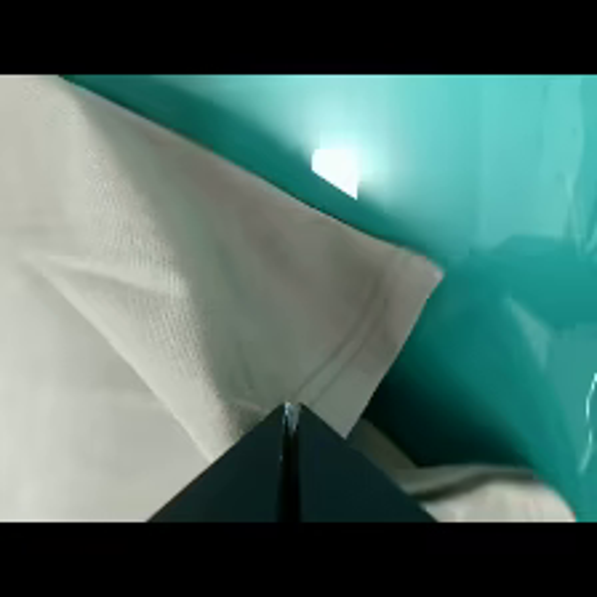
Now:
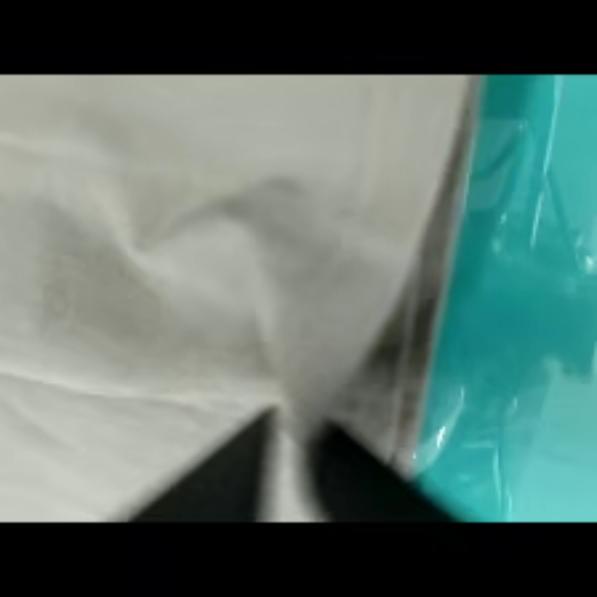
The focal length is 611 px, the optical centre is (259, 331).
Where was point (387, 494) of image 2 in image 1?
on the gripper
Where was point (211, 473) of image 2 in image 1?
on the gripper
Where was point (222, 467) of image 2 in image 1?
on the gripper
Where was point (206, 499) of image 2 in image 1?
on the gripper
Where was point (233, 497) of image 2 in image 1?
on the gripper
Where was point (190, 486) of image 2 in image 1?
on the gripper
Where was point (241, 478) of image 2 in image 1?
on the gripper
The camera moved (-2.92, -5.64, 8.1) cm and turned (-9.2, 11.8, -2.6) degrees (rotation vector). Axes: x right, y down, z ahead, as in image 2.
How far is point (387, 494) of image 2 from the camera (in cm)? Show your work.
Same point in image 1: it moves with the camera, so can't triangulate
Depth by eye: about 11.1 cm
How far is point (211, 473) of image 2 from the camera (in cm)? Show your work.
Same point in image 1: it moves with the camera, so can't triangulate
Depth by eye: about 12.3 cm
